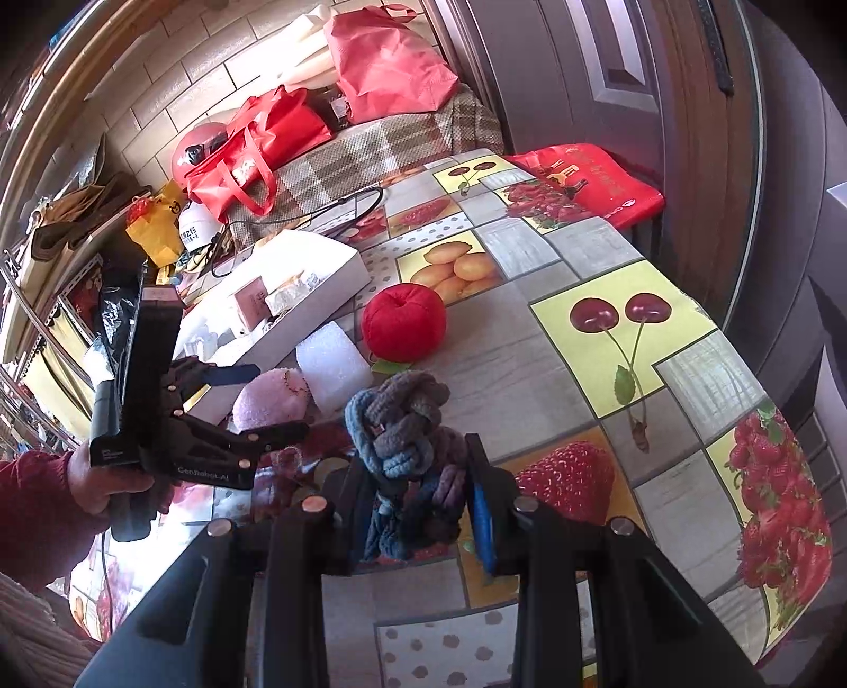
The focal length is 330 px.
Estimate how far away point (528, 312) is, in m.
0.256
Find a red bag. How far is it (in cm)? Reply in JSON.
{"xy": [275, 127], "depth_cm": 56.8}
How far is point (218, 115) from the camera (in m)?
0.648
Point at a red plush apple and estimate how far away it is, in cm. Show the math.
Pixel: (404, 321)
Endpoints: (361, 323), (445, 323)
Size in pixels = 445 − 361 = 84 px
True size ≈ 6.5 cm
Depth = focal length × true size ÷ size in pixels = 330 × 6.5 ÷ 84 = 25.5 cm
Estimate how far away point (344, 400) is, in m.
0.253
